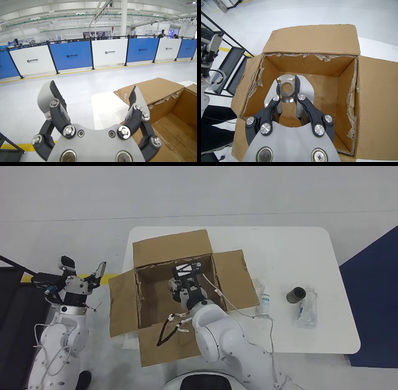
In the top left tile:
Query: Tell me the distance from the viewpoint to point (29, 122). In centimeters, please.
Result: Estimated at 111 centimeters.
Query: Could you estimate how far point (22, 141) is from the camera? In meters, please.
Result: The camera is 0.87 meters from point (22, 141).
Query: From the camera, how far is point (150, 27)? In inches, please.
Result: I'd say 326 inches.
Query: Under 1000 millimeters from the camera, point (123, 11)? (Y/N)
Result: N.
